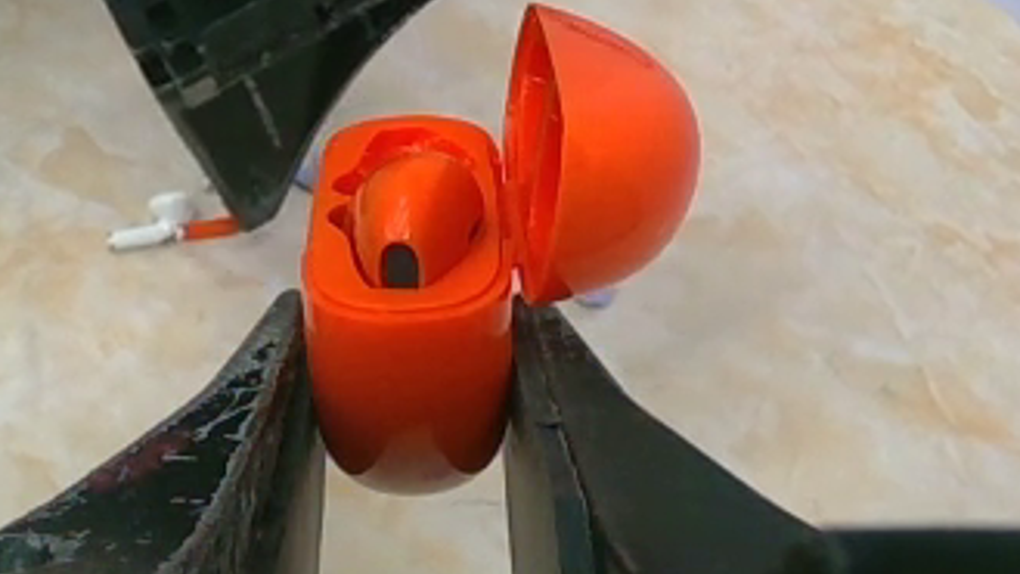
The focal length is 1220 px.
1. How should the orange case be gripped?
Hold it gently by the sides of its body, keeping clear of the hinged lid.
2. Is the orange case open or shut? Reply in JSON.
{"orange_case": "open"}
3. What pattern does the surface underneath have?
Cream and tan marbling
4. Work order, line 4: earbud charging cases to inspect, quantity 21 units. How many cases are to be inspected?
21 units
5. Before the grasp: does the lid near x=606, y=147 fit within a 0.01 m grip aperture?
no
